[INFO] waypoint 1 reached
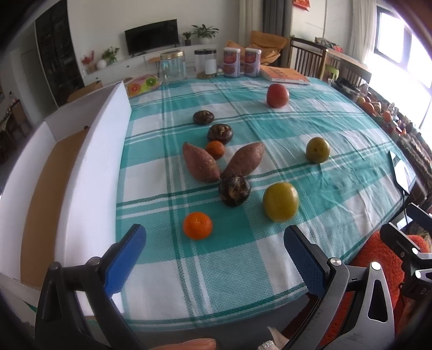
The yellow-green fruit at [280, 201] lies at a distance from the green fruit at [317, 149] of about 14.6 centimetres.
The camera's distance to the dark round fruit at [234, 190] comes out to 21.3 centimetres.
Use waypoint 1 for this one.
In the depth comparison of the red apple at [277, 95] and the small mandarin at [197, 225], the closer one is the small mandarin.
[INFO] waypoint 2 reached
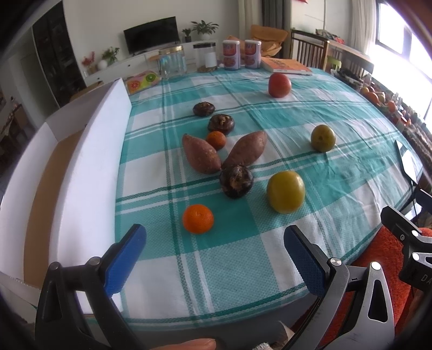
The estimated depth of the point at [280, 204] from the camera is 17.3 centimetres.
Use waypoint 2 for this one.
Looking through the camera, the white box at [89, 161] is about 16.7 centimetres away.
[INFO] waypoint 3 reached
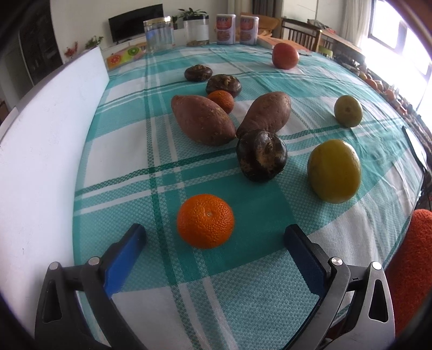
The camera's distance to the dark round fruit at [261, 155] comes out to 11.8 centimetres.
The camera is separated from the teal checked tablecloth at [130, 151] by 15.3 centimetres.
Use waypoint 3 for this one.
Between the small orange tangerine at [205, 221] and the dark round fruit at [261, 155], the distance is 6.3 centimetres.
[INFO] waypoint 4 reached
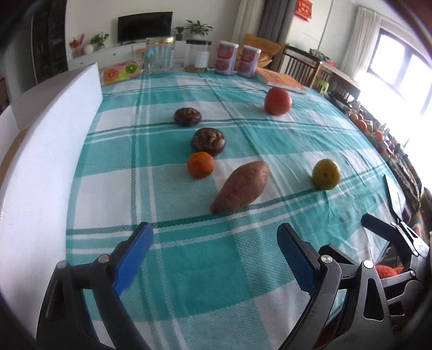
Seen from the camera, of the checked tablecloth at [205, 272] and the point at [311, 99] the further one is the point at [311, 99].
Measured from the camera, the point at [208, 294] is 12.3 centimetres away.
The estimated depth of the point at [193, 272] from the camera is 13.5 centimetres.
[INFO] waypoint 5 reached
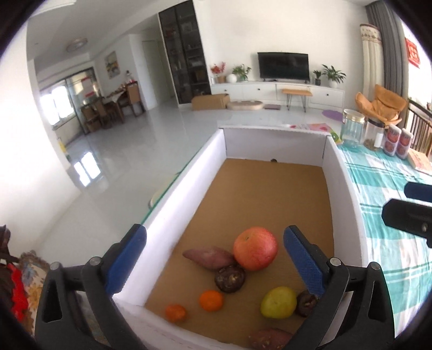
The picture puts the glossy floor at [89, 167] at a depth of 200.6 centimetres.
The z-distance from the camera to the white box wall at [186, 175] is 29.2 centimetres.
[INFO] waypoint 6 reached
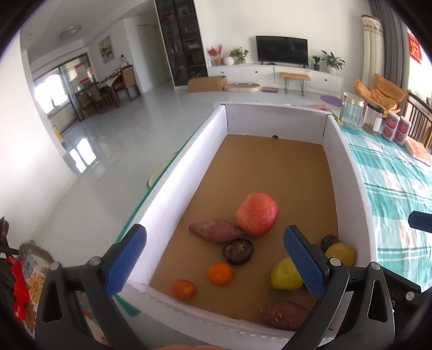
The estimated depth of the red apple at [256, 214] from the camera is 21.1 centimetres.
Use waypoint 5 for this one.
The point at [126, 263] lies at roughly 7.0 centimetres from the camera.
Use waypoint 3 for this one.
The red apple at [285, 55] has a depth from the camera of 25.6 centimetres.
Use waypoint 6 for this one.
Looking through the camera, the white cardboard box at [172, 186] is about 24.8 centimetres away.
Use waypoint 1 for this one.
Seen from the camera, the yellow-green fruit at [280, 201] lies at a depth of 18.3 centimetres.
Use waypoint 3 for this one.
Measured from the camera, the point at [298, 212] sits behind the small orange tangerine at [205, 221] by 2.6 centimetres.
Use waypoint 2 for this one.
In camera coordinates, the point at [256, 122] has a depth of 30.7 centimetres.
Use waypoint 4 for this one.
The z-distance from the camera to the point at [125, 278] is 6.6 centimetres.
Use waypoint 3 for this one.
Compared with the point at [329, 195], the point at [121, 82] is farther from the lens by 16.5 centimetres.
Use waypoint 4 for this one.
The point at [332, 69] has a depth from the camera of 135.9 centimetres.
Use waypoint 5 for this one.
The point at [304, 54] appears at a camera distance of 181.4 centimetres.
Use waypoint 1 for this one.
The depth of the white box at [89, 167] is 16.3 centimetres.
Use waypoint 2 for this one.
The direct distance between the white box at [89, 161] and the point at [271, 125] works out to 31.1 centimetres.
